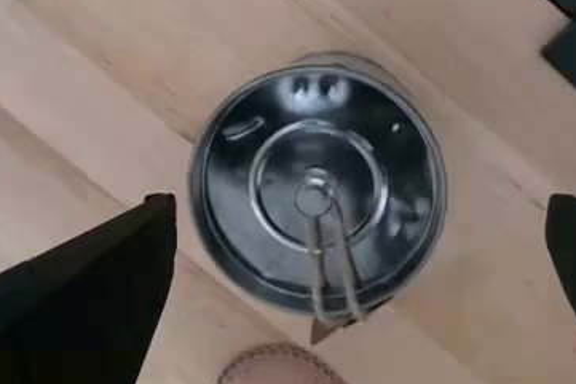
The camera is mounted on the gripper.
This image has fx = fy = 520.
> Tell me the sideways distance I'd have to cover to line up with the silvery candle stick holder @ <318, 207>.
11 mm to the left, roughly.
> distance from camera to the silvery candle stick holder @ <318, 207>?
About 156 mm.
